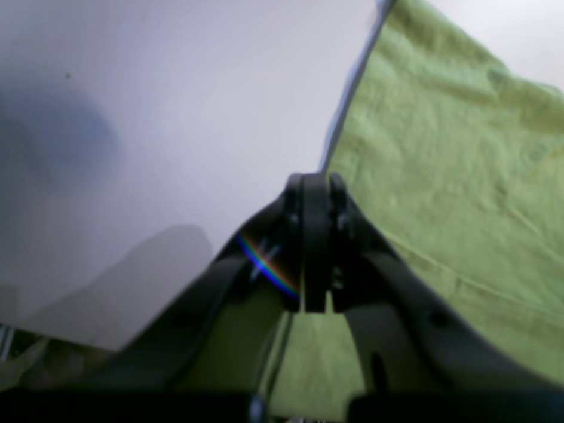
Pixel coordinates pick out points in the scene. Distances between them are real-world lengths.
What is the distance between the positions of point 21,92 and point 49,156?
3.7 cm

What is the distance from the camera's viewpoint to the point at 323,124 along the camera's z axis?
0.209 metres

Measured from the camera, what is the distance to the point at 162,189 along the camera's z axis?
0.194 metres

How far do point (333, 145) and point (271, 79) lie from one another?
2.23 inches

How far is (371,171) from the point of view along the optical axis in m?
0.213

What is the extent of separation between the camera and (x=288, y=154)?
0.205m

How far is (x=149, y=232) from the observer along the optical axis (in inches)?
7.51

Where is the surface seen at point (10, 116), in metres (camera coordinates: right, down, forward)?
(-0.144, -0.051, 0.187)

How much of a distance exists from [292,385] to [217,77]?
0.190 m

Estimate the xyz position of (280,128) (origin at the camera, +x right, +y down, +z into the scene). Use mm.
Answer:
(0, -52, 205)

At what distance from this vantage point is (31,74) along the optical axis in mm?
189

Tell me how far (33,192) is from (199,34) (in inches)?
5.05

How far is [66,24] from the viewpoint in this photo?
0.192 metres

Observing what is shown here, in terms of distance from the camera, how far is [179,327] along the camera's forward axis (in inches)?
2.47

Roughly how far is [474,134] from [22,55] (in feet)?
0.934

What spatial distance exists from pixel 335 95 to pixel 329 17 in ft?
0.173

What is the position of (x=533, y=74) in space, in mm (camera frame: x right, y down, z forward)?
(196, -107, 235)

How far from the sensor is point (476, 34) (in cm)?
23.0
